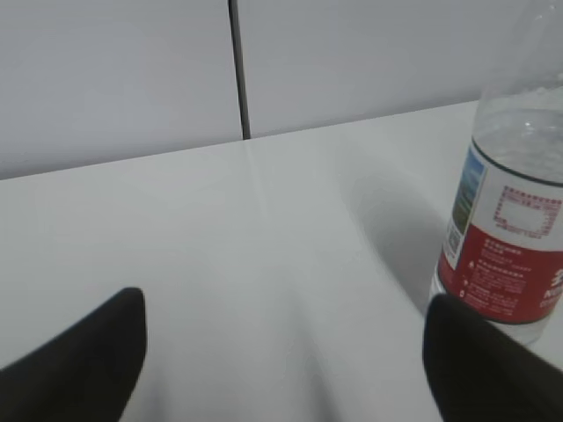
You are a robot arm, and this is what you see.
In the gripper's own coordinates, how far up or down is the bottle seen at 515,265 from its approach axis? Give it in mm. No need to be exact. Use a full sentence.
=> The up/down offset of the bottle seen at 515,265 from the tool axis, in gripper coordinates, is 29 millimeters down.
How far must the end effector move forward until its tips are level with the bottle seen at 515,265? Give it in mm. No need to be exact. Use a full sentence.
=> Depth-wise, along the approach, the bottle seen at 515,265 lies in front of the fingers by 75 millimeters.
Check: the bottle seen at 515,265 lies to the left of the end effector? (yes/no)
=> No.
